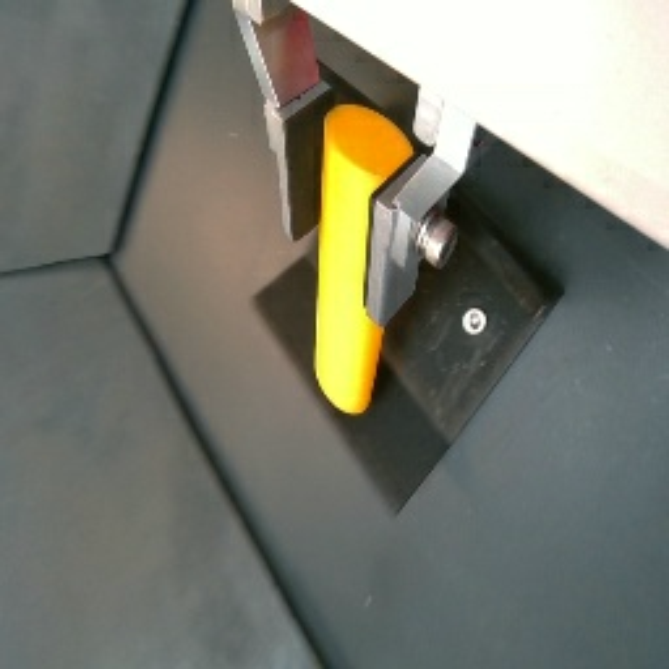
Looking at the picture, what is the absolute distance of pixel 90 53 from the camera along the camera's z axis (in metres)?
0.30

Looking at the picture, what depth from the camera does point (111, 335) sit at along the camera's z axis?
0.35 meters

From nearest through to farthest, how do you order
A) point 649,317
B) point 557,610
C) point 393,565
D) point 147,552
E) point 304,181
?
point 304,181
point 649,317
point 557,610
point 393,565
point 147,552

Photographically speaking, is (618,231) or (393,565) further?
(393,565)

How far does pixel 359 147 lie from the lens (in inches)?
5.05

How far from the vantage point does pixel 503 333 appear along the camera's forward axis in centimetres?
19.3

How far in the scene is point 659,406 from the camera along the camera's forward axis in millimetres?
168

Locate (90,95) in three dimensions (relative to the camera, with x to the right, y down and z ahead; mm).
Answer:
(-184, -139, 313)

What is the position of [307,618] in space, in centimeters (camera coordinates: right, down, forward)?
(-1.4, 14.8, 28.2)

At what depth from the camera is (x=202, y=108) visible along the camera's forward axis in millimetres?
300

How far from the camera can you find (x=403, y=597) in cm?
23.9

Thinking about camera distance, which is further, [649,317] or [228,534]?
[228,534]

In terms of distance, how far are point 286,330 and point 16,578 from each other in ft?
0.80

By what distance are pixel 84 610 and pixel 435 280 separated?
0.932ft

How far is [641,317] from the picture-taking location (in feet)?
0.56

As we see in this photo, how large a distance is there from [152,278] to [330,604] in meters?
0.24

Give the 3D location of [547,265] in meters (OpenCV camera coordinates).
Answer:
(0.102, -0.024, 0.187)

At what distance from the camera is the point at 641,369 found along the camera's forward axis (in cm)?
17.1

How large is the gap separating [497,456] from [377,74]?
166mm

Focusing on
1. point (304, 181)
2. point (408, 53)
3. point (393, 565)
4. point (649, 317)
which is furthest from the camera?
point (393, 565)

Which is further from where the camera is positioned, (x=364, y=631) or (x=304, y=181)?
(x=364, y=631)

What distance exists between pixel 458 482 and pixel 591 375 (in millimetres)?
75

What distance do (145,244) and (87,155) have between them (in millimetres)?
68
